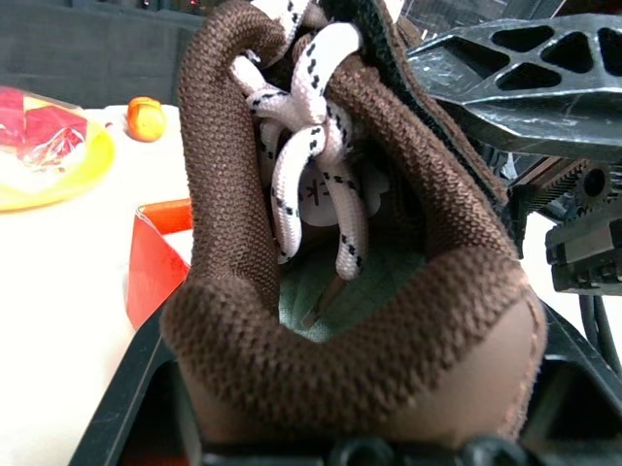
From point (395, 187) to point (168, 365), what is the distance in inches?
1.90

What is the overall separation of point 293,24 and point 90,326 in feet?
0.839

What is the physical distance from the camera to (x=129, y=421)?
0.185 ft

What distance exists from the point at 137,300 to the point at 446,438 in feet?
0.827

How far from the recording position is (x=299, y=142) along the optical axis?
0.203ft

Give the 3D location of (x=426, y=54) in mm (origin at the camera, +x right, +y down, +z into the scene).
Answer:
(24, -39, 81)

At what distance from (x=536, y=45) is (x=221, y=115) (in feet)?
0.221

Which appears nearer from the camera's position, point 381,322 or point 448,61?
point 381,322

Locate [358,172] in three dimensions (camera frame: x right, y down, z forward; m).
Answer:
(0.008, -0.011, 0.068)

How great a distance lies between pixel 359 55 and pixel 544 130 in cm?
3.5

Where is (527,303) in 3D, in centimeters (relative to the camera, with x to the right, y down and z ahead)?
(2.8, 0.9, 4.9)

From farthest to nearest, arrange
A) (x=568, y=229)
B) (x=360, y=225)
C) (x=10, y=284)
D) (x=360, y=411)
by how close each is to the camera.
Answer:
(x=10, y=284) > (x=568, y=229) > (x=360, y=225) > (x=360, y=411)

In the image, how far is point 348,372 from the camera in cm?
4.9

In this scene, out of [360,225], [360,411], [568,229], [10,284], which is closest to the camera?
[360,411]

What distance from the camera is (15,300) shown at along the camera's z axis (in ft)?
0.830

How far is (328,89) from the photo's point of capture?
0.060 meters

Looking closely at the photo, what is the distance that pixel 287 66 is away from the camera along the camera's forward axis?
0.065 meters

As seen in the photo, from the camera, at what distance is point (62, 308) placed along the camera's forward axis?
258 mm

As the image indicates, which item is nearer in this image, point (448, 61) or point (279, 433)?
point (279, 433)

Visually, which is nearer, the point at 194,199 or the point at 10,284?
the point at 194,199

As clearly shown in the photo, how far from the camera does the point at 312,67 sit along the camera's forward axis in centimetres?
5.9

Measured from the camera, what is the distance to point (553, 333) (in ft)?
0.224
